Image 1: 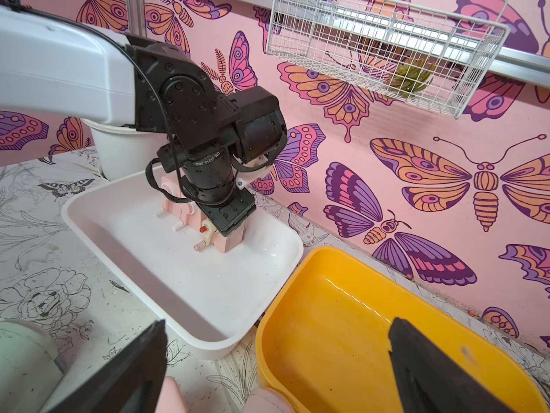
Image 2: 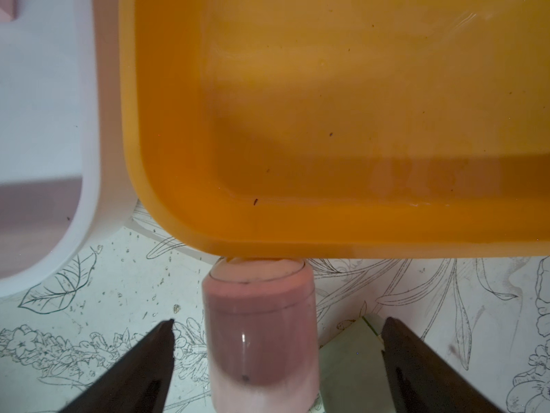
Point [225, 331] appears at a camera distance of 3.9in.
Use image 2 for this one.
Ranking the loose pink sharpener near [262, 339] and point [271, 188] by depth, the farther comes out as point [271, 188].
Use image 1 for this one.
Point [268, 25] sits 19.6in from the camera.
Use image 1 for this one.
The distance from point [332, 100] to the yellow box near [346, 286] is 14.1in.
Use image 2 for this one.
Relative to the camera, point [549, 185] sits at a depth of 7.5in.
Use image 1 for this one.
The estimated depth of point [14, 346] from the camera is 8.5in.
